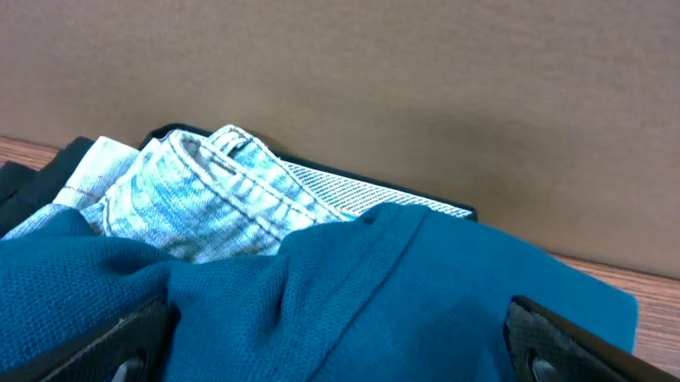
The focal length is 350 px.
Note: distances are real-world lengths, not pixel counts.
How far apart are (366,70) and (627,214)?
5.85 inches

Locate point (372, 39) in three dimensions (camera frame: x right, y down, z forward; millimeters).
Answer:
(11, -53, 120)

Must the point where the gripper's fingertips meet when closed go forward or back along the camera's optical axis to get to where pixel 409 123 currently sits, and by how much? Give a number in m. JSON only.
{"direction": "forward", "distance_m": 0.053}

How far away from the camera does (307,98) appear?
0.485 ft

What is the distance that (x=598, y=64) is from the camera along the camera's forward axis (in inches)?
4.40

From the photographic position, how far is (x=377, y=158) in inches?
6.73

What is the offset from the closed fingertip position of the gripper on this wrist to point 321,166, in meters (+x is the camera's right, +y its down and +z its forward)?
(-0.009, -0.047, 0.088)

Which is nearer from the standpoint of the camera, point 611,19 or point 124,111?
point 611,19

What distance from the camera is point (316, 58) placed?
13.1 cm

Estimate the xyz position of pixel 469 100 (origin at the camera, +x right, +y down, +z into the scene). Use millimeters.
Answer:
(50, -35, 133)

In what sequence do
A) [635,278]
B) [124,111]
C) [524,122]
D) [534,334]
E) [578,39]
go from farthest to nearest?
[635,278]
[124,111]
[524,122]
[578,39]
[534,334]

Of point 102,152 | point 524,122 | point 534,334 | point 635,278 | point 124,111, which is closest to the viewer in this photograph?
point 534,334

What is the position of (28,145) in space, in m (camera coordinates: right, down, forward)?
(-0.209, -0.031, 0.229)

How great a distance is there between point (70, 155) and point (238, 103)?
8.6 cm

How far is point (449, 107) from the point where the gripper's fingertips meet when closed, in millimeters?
91

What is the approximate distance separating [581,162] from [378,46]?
101 millimetres

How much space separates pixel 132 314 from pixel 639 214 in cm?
21.4

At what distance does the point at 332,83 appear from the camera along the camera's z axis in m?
0.139

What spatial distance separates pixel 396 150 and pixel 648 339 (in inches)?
6.77

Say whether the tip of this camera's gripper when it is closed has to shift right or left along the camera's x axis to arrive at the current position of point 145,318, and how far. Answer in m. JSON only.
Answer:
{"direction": "left", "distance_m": 0.046}

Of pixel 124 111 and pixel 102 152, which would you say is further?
pixel 124 111

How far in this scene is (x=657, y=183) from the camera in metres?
0.148

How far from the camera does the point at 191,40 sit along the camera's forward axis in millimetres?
135

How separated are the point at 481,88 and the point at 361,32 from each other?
0.049 m

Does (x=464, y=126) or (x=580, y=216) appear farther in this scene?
(x=580, y=216)

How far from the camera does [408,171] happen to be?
174 mm

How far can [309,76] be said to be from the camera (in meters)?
0.139
